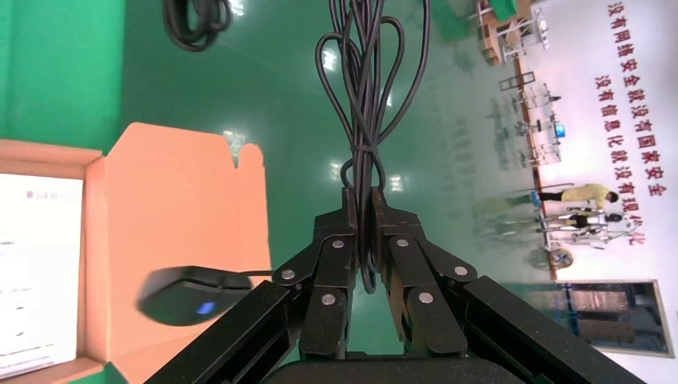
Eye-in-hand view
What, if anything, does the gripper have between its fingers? A bundled black cable
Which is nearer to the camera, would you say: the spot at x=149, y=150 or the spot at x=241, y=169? the spot at x=149, y=150
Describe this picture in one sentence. A black gripper holds a bundle of dark cable near an open cardboard box and a black computer mouse, in a room with a shiny green floor and red Chinese characters on a white wall.
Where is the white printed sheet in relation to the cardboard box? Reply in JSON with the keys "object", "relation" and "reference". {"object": "white printed sheet", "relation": "in", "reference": "cardboard box"}
